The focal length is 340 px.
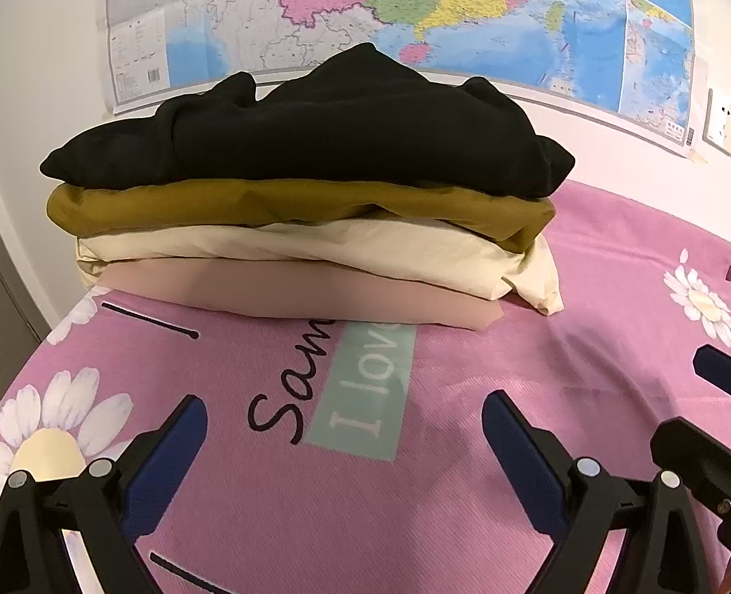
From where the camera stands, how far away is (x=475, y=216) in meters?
0.203

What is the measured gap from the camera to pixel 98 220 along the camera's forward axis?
22.5 cm

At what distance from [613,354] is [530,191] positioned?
14.0cm

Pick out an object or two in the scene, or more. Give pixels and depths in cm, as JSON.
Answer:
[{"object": "pink bedspread", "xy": [397, 518], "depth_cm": 13.5}]

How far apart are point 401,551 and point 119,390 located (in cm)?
19.6

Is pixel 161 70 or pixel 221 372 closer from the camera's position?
pixel 221 372

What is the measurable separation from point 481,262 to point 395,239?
0.202 ft

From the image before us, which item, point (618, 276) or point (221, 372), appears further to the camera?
point (618, 276)

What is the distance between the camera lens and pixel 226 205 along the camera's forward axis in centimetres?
20.0

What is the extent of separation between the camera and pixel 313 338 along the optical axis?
220mm

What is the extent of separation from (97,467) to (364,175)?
0.188 m

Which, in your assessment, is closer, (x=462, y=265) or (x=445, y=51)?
(x=462, y=265)

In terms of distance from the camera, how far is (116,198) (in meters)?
0.215

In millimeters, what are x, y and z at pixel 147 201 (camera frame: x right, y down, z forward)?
(-162, -73, 210)

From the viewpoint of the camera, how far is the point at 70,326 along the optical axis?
0.213 meters

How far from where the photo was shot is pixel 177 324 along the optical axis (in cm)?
22.5

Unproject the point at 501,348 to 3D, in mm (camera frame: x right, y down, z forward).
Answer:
(93, 34, 217)

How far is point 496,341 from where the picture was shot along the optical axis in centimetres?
22.2
